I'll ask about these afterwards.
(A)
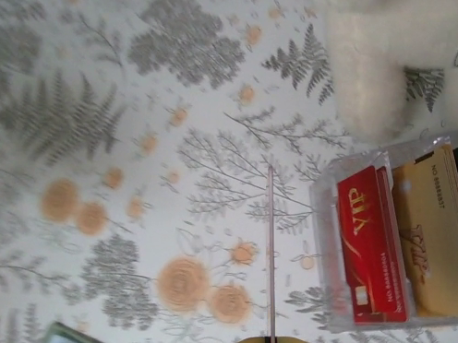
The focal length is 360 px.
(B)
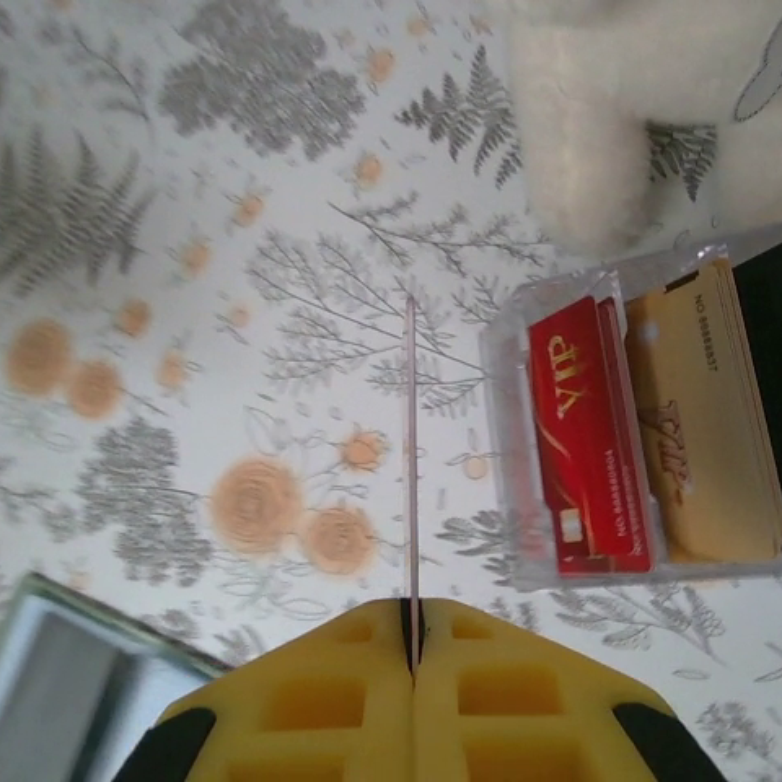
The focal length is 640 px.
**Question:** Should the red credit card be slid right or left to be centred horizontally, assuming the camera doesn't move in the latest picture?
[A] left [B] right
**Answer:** A

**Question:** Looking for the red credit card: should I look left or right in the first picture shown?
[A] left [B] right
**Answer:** B

